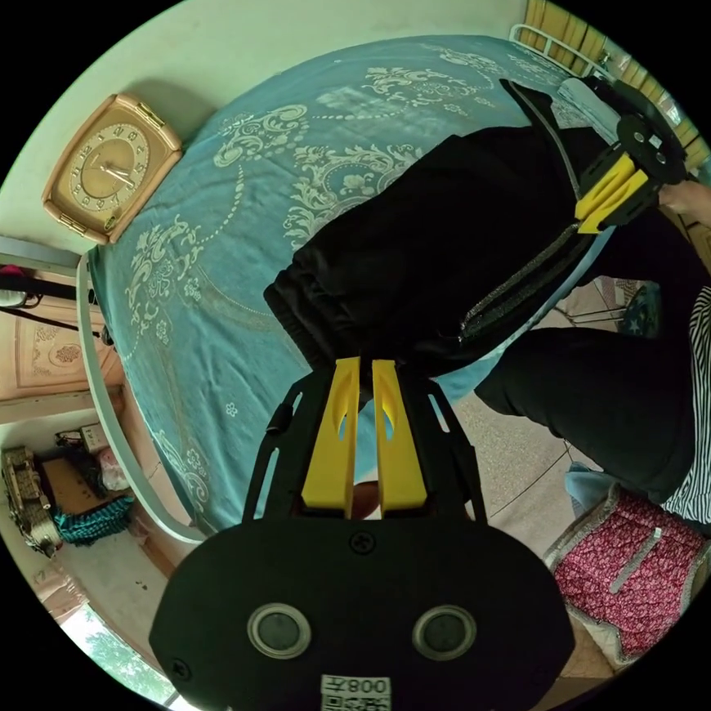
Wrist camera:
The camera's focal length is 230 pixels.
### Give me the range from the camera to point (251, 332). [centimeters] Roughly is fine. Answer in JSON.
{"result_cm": 35}

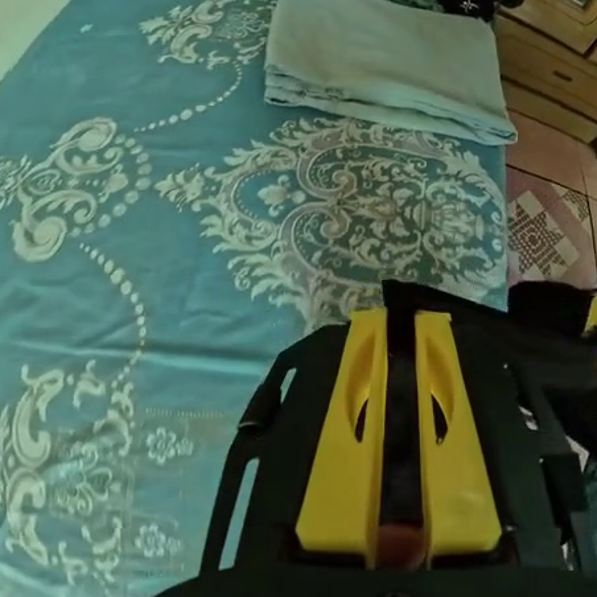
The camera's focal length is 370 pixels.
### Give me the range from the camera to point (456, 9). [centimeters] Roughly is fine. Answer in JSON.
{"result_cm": 63}

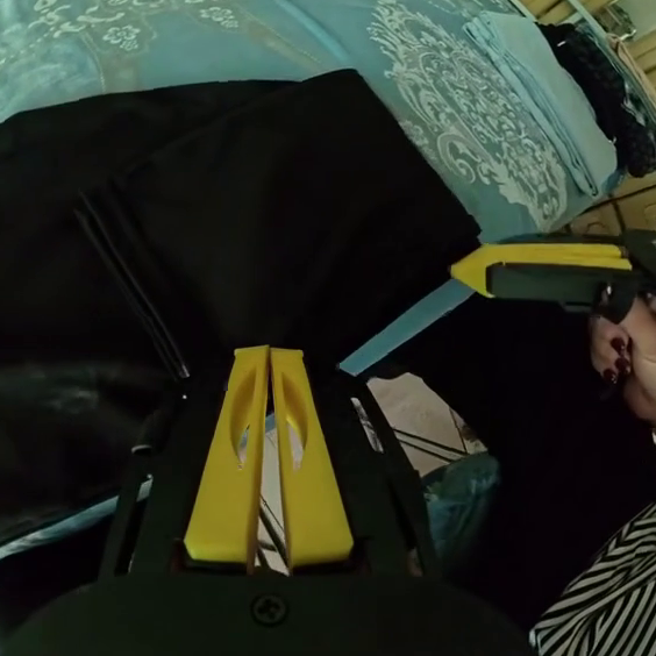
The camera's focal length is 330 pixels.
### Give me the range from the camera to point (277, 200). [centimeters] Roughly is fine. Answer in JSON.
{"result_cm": 24}

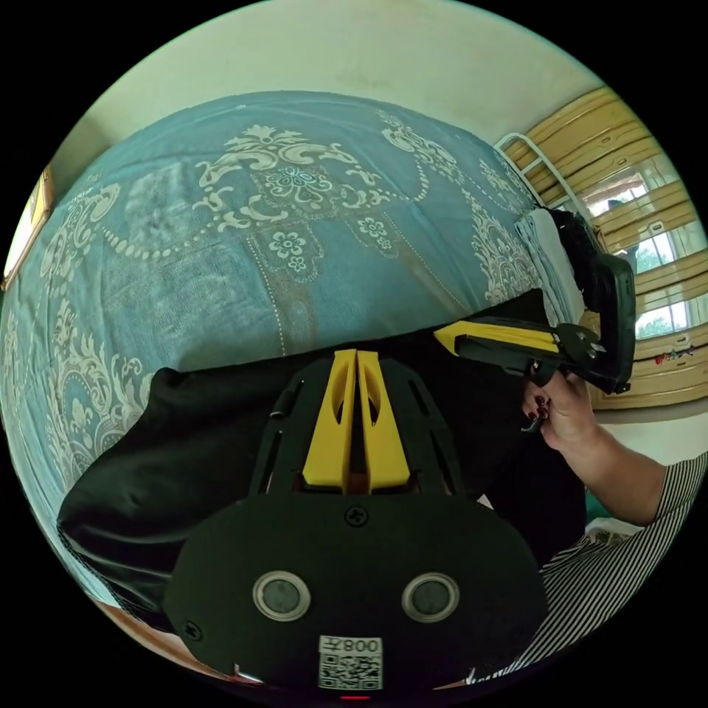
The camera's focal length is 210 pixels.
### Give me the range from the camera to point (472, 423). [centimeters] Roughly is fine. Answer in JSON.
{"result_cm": 23}

